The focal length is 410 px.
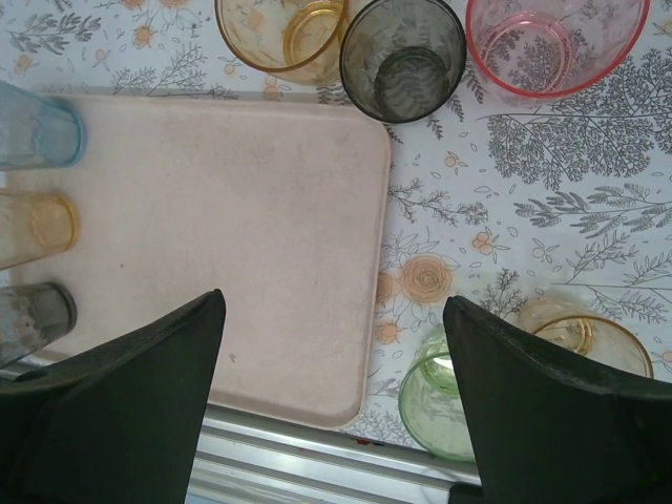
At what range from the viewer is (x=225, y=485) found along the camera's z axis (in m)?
0.410

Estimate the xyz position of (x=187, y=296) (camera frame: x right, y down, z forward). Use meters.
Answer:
(-0.140, 0.043, 0.384)

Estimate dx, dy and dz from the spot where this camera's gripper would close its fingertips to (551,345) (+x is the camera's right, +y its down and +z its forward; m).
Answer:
(0.052, 0.003, -0.053)

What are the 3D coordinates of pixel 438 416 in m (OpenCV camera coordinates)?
(0.073, 0.121, 0.300)

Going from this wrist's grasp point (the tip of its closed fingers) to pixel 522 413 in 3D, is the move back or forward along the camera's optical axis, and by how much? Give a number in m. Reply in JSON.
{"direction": "back", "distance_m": 0.063}

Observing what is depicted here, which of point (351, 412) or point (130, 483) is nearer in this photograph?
point (130, 483)

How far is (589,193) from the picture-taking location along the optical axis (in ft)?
0.954

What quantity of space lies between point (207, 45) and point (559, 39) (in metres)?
0.273

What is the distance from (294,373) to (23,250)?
257 mm

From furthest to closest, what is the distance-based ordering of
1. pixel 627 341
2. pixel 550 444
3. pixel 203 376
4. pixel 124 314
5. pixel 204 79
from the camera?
pixel 124 314 > pixel 204 79 > pixel 627 341 > pixel 203 376 > pixel 550 444

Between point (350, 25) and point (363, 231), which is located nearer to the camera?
point (350, 25)

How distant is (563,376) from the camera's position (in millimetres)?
76

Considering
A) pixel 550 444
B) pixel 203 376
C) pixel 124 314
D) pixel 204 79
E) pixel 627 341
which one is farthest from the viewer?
pixel 124 314

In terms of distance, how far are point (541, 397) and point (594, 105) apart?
0.913 feet

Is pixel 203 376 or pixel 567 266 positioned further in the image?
pixel 567 266

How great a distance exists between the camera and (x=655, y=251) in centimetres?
28.6

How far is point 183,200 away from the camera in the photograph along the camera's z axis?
0.371 metres

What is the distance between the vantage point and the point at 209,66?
0.350 meters

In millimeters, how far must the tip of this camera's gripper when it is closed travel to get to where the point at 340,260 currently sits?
192

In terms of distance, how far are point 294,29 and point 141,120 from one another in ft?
0.527

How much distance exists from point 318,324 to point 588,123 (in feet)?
0.834

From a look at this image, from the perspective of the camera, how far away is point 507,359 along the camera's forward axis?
0.308 feet

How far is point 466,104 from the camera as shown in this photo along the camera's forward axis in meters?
0.303

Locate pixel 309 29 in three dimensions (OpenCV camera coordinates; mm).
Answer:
(-23, -174, 323)

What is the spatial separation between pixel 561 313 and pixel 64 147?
1.374 ft

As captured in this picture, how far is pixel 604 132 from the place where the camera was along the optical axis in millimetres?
283

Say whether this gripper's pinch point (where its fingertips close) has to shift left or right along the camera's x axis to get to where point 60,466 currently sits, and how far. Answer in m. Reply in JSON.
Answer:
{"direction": "left", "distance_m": 0.042}
